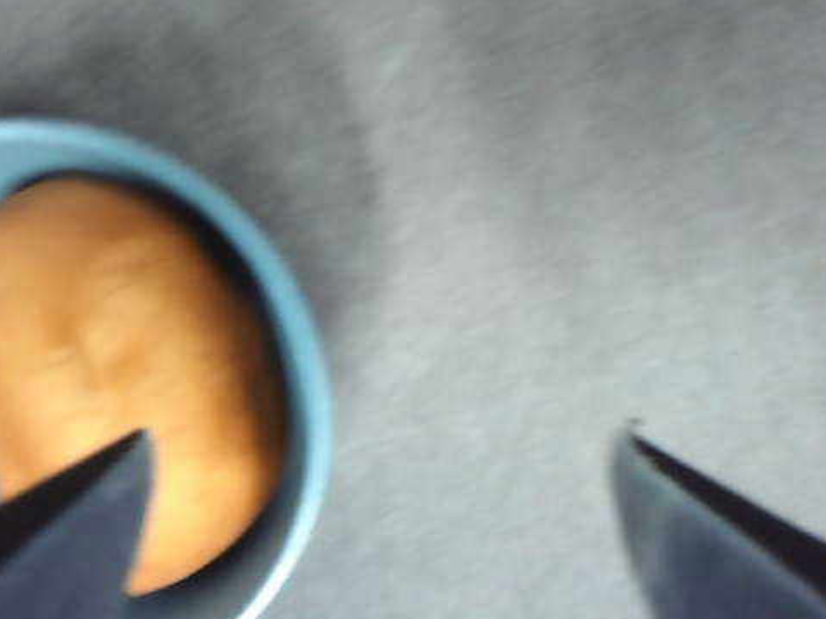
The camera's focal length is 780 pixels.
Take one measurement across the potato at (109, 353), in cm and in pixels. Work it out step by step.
Physical size: about 9.3 cm
Edges: (51, 179), (184, 578)
Apparent size = sqrt((184 - 51)^2 + (578 - 179)^2) = 421 px
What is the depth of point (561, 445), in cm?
21.8
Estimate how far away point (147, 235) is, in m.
0.166
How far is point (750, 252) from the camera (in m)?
0.210
